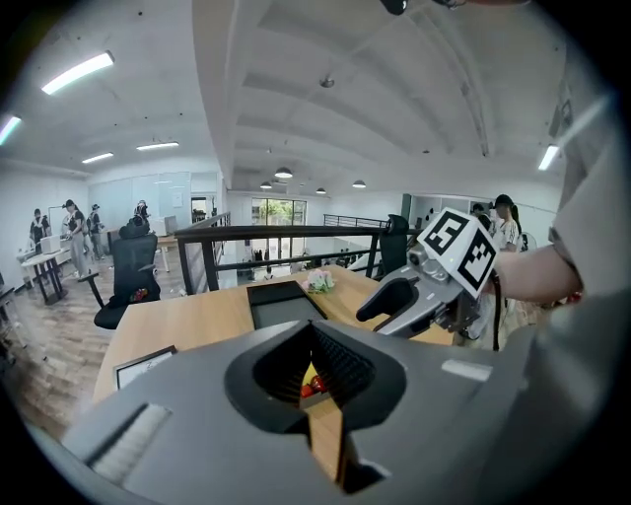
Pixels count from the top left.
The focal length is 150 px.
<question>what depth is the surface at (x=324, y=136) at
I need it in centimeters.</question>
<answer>Its depth is about 418.8 cm.</answer>
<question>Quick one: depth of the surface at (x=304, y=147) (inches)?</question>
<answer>Somewhere near 191.0 in.</answer>
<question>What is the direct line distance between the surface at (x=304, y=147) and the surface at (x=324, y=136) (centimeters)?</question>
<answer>Around 98.0 cm, point to point.</answer>
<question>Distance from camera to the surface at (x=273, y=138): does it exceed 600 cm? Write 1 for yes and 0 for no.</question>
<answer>0</answer>
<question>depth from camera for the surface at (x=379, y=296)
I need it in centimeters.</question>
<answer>Around 20.9 cm.</answer>
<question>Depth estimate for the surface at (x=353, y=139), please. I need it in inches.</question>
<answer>About 166.9 in.</answer>
